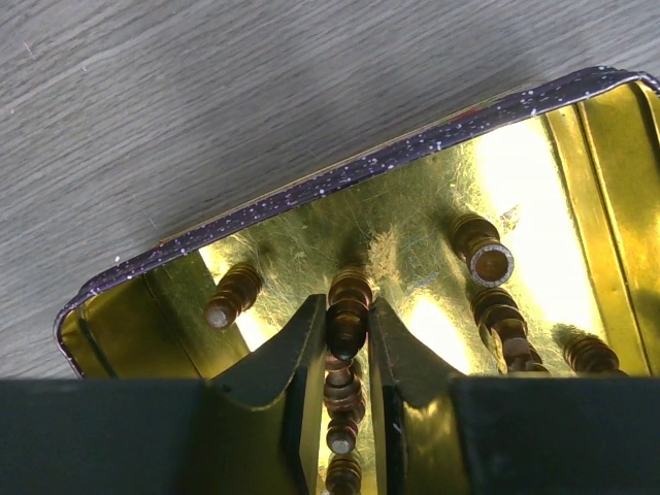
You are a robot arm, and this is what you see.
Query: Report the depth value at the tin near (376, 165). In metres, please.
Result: 0.107 m from the camera.
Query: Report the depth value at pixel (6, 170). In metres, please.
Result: 0.177 m from the camera.
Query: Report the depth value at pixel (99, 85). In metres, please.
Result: 0.163 m from the camera.
